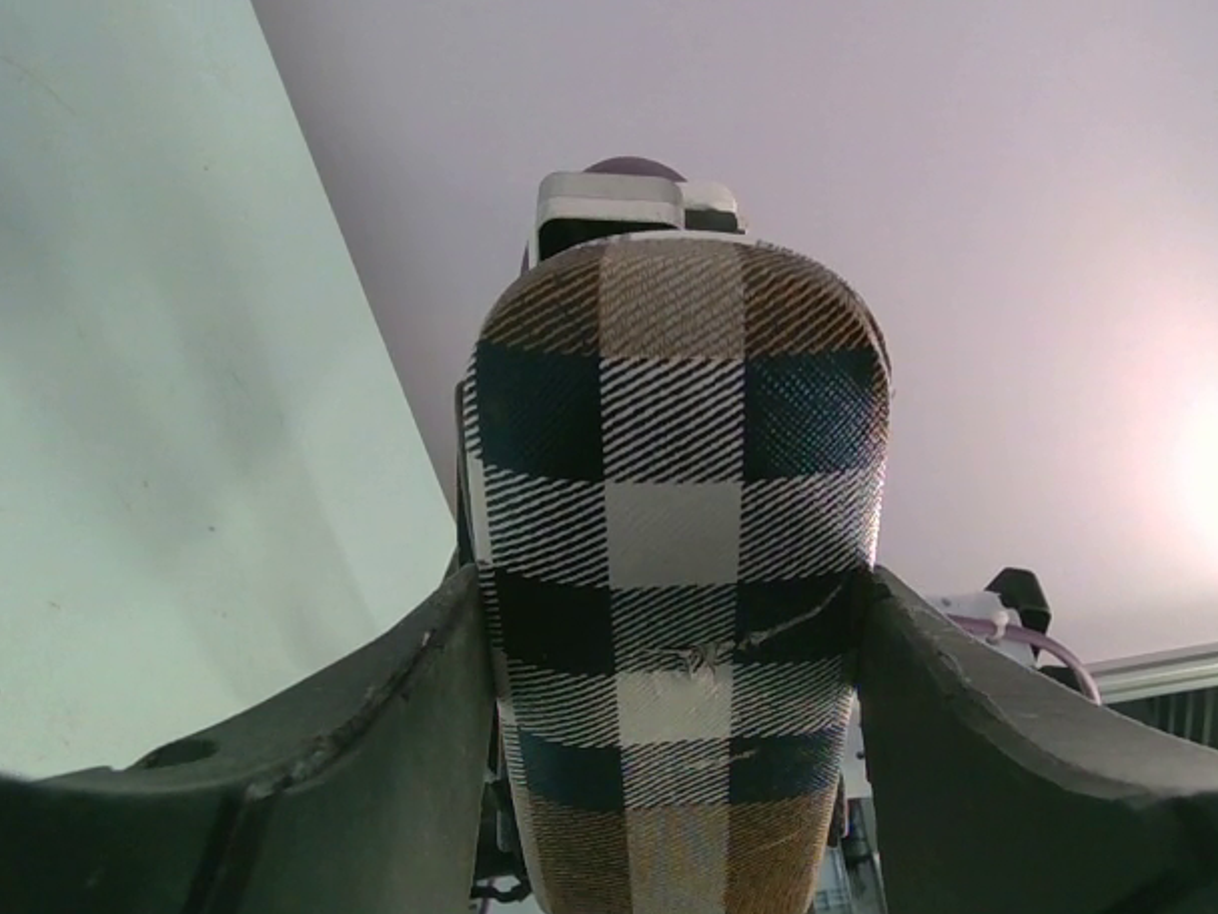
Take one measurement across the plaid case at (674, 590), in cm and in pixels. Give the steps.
True size ~ 5.6 cm
Opposite edges: (482, 583), (848, 598)
Apparent size = sqrt((848 - 482)**2 + (598 - 583)**2) = 366 px
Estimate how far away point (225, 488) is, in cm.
44.5
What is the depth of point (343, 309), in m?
0.619
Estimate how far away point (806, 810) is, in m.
0.146
